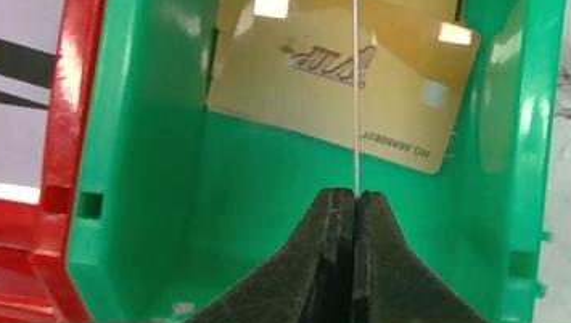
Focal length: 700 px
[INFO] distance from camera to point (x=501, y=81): 0.200 m
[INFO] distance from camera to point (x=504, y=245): 0.176 m
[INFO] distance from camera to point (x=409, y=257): 0.102 m
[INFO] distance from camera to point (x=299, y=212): 0.257 m
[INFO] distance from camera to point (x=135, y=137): 0.196 m
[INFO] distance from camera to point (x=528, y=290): 0.174 m
